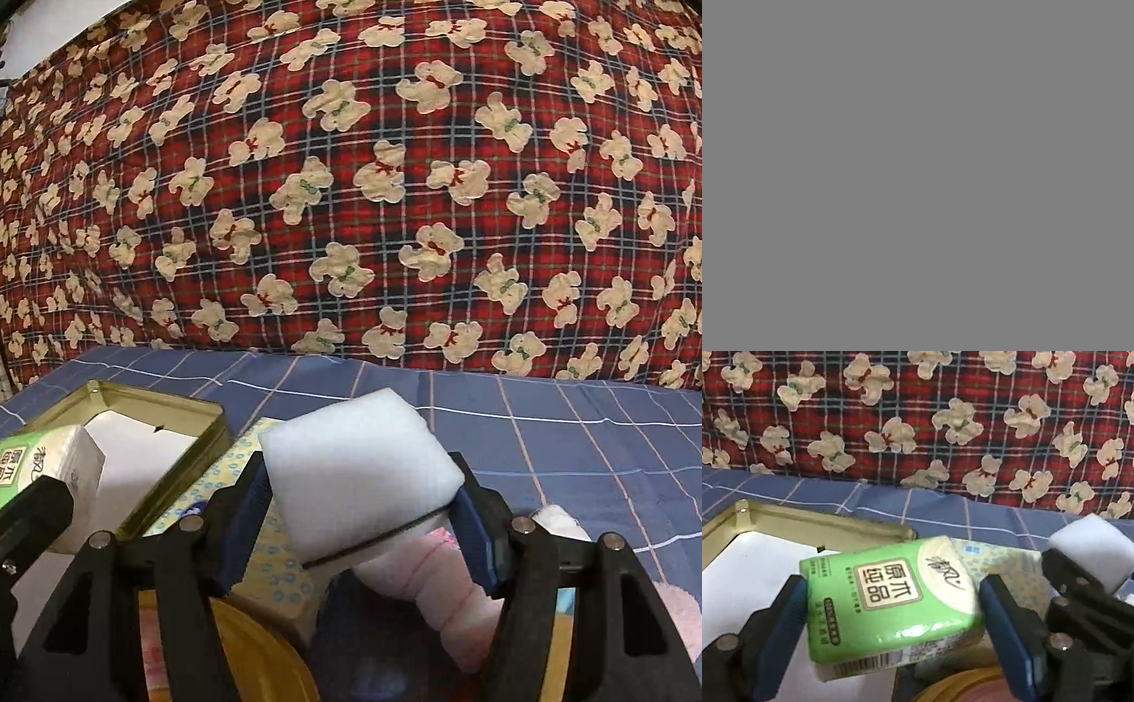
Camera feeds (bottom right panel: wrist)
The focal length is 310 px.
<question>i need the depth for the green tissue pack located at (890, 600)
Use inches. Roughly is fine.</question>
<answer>4</answer>
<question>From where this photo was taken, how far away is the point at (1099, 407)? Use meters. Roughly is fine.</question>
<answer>0.43</answer>
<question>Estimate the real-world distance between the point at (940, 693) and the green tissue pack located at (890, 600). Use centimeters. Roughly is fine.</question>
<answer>7</answer>
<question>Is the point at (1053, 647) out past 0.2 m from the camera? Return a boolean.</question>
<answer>false</answer>
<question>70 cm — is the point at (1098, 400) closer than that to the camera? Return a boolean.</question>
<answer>true</answer>
